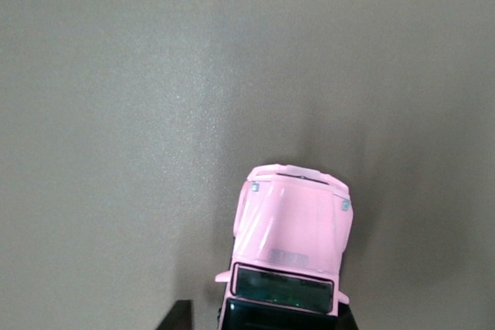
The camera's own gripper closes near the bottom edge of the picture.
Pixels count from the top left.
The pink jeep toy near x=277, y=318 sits 4.1 cm from the gripper's fingertips.
